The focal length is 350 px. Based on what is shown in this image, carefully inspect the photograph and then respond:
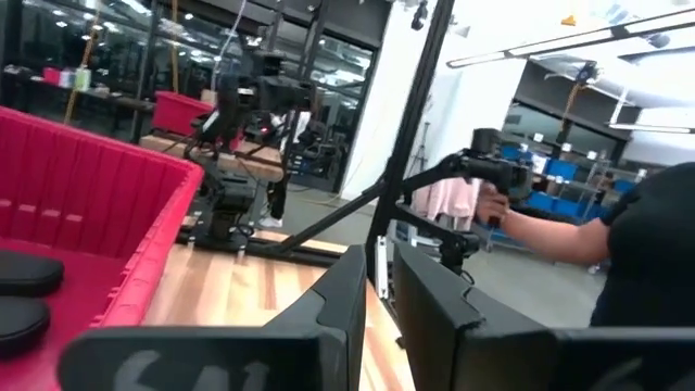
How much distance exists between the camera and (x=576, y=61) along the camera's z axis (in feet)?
16.864

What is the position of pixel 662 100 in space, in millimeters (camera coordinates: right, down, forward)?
(4637, -1455, 5147)

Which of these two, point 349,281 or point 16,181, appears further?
point 16,181

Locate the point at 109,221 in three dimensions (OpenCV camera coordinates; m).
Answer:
(-0.405, 0.038, 0.586)

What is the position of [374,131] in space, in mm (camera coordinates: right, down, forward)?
(355, -976, 5147)

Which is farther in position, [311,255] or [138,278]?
[311,255]

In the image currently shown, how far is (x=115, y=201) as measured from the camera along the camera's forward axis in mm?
582

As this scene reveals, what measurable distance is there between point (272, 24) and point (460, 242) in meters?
3.692

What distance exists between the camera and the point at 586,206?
5635 mm

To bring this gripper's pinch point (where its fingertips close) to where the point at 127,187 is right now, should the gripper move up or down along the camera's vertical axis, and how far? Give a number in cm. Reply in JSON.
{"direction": "up", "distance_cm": 3.8}

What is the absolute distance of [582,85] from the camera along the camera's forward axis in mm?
5440

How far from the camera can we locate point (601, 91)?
5488 millimetres

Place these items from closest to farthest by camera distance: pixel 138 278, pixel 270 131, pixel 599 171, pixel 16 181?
pixel 138 278 → pixel 16 181 → pixel 270 131 → pixel 599 171

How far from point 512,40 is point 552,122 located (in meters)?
1.989

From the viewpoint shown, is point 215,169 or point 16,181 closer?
point 16,181

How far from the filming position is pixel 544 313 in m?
3.479

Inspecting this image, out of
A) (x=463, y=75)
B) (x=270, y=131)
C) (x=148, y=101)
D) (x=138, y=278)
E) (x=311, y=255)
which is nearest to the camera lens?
(x=138, y=278)

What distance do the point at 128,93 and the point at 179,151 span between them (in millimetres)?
2615

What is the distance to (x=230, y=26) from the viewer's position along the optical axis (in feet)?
12.938

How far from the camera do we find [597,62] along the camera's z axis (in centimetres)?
496.3

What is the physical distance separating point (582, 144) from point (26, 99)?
287.30 inches

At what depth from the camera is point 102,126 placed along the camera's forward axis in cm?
432.2

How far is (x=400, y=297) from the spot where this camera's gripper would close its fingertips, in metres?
0.016

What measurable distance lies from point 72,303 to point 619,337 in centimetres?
61.0

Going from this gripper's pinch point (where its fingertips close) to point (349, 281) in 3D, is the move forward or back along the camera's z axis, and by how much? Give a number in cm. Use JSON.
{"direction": "back", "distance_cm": 3.2}

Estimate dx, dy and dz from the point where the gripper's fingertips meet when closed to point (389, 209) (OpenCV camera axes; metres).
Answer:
(0.086, 0.006, 0.749)

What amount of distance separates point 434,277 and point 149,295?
226 millimetres
